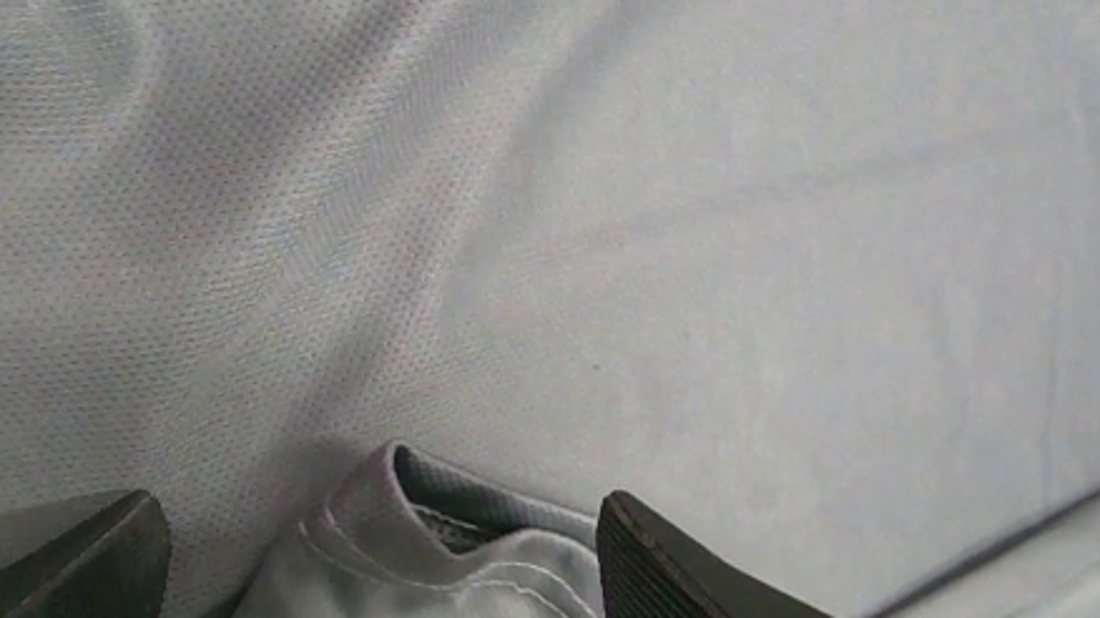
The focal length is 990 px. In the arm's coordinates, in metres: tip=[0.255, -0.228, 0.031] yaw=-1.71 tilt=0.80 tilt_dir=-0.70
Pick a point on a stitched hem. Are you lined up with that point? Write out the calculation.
Stitched hem: pixel (435, 536)
Spot straight below the gripper: (332, 490)
Offset right in the image ≈ 0.017 m
Offset up in the image ≈ -0.010 m
Image right, in the arm's axes = (cos(yaw), sin(yaw)) = (cos(-1.71), sin(-1.71)) = (-0.139, -0.990)
Image up, in the arm's axes = (-sin(yaw), cos(yaw)) = (0.990, -0.139)
Move = offset right · image right + offset up · image up = 0.017 · (-0.139, -0.990) + (-0.010) · (0.990, -0.139) = (-0.012, -0.015) m
New position = tip + move = (0.255, -0.228) + (-0.012, -0.015) = (0.243, -0.243) m
Length of the move = √((-0.012)² + (-0.015)²) = 0.019 m
Lined up (within 0.02 m)? 0.019 < 0.02, so yes
